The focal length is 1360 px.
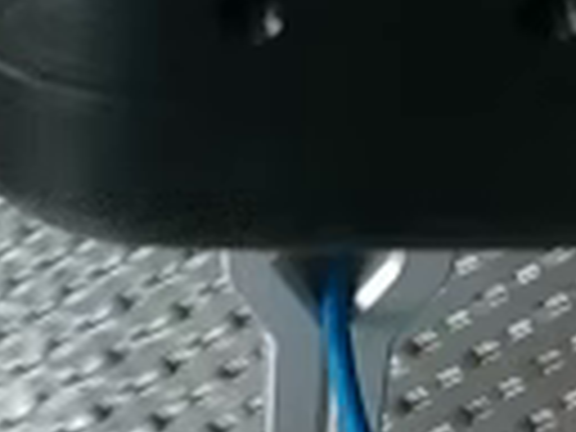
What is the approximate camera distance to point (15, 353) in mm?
462

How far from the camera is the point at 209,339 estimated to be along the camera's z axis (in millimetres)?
457

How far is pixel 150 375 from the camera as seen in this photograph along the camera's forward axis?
45.4cm

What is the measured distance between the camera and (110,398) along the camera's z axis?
0.45 metres

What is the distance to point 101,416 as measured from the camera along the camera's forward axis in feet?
1.48

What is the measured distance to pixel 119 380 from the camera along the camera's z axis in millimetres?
455

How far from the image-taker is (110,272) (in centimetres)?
47.1
